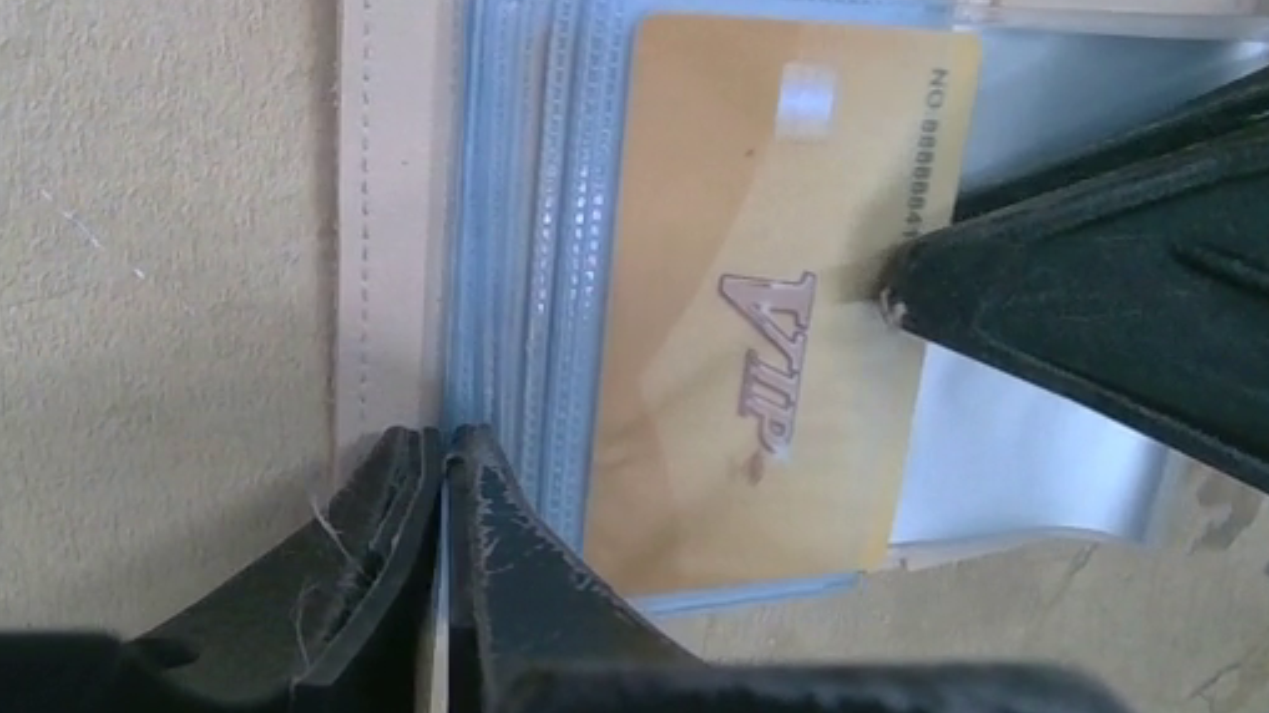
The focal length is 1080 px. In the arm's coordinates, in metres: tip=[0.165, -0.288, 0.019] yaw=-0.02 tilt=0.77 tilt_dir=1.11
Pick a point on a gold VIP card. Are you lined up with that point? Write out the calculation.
Gold VIP card: at (796, 133)
Where the gripper would land if lowered straight down: (424, 433)
Offset right in the picture ≈ 0.047 m
Offset up in the picture ≈ 0.044 m
Picture right, in the arm's axes = (cos(yaw), sin(yaw)) = (cos(-0.02), sin(-0.02)) = (1.000, -0.020)
Picture up, in the arm's axes = (-sin(yaw), cos(yaw)) = (0.020, 1.000)
Move = offset right × picture right + offset up × picture up = 0.047 × (1.000, -0.020) + 0.044 × (0.020, 1.000) = (0.048, 0.043) m
New position = tip + move = (0.165, -0.288) + (0.048, 0.043) = (0.213, -0.245) m
Length of the move = √(0.048² + 0.043²) = 0.064 m
Lined up (within 0.02 m)? 0.064 ≥ 0.02, so no
